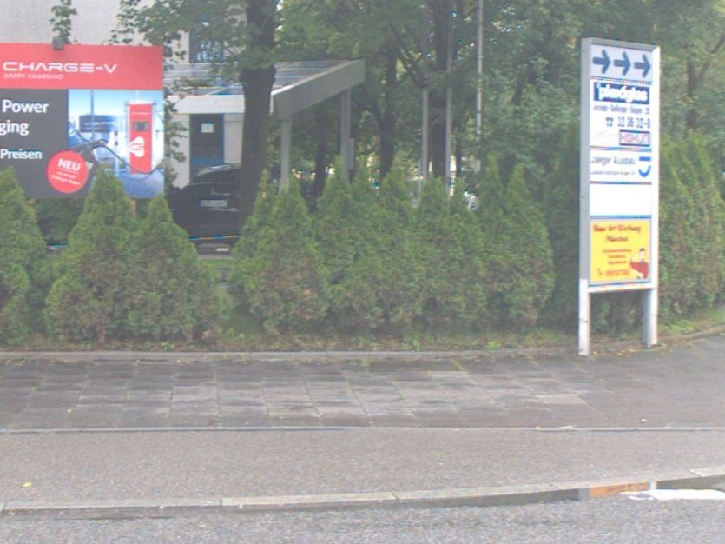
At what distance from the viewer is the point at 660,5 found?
773 inches

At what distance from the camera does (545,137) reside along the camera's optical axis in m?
15.6

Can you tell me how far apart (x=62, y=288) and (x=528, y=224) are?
4.33 metres

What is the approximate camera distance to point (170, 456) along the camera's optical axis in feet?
28.6

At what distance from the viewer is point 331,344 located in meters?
12.8

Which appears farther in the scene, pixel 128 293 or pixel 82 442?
pixel 128 293

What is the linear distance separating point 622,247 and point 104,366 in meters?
4.98

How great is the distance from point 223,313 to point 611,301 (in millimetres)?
3798

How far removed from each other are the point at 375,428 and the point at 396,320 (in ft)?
10.9

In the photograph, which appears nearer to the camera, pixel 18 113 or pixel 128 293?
pixel 128 293

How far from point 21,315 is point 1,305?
1.24 ft

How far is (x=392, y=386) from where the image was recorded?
1129cm

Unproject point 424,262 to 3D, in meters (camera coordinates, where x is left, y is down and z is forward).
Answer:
(-0.56, -0.09, 12.83)

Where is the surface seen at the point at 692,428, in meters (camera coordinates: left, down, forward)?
(-2.32, 1.05, 9.93)

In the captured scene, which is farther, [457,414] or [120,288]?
[120,288]

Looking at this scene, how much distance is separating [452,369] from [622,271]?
7.62ft

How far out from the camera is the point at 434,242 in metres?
12.9

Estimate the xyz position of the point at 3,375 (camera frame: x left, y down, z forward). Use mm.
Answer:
(2959, 816, 11540)

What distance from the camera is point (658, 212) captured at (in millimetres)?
13681

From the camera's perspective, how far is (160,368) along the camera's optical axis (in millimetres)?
12022

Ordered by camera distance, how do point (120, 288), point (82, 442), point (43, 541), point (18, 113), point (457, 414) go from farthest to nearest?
1. point (18, 113)
2. point (120, 288)
3. point (457, 414)
4. point (82, 442)
5. point (43, 541)

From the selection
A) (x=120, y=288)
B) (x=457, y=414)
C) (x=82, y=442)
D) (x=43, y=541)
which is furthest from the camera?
(x=120, y=288)

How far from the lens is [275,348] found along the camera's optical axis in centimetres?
1260
